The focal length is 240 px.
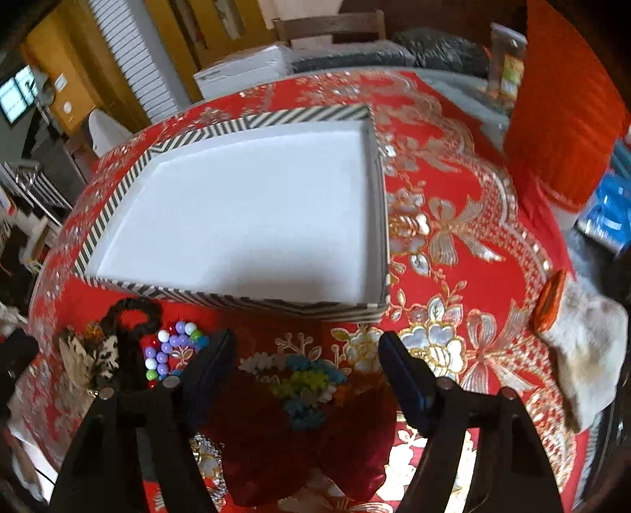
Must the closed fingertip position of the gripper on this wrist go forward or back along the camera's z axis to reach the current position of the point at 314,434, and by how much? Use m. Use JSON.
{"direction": "back", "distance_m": 0.023}

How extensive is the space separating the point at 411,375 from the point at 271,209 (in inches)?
6.76

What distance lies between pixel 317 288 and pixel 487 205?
6.85 inches

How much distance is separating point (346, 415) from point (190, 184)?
0.28m

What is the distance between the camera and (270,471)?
0.09 metres

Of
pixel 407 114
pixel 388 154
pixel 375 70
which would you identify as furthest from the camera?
pixel 375 70

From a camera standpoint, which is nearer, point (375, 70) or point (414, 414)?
point (414, 414)

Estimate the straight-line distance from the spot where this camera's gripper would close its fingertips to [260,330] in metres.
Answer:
0.04

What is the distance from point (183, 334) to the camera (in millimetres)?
156

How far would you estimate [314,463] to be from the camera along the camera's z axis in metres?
0.09

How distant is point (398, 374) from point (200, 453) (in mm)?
140

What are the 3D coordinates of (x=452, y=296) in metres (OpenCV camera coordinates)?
(0.100, 0.018, 0.141)

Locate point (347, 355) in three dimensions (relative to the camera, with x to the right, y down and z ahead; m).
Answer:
(0.026, 0.052, 0.138)

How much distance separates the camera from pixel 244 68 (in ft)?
1.50

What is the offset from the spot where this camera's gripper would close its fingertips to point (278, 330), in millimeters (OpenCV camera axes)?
(-18, 3, 25)

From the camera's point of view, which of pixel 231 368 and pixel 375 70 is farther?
pixel 375 70

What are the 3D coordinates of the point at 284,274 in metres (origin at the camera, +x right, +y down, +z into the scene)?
(-0.014, 0.003, 0.172)

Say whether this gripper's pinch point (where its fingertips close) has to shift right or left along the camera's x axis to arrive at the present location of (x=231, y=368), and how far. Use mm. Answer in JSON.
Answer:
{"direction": "left", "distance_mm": 35}

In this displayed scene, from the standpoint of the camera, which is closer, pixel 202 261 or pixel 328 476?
pixel 328 476

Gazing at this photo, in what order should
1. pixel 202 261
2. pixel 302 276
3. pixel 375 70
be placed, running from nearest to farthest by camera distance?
pixel 302 276 → pixel 202 261 → pixel 375 70

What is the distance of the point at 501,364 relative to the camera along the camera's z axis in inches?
4.35

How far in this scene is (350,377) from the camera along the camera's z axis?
13.1 cm

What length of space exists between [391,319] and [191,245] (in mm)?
178

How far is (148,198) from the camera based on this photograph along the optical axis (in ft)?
0.88

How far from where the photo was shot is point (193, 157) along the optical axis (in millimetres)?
288

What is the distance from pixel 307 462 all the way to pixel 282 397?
0.142 ft

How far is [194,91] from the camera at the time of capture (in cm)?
78.7
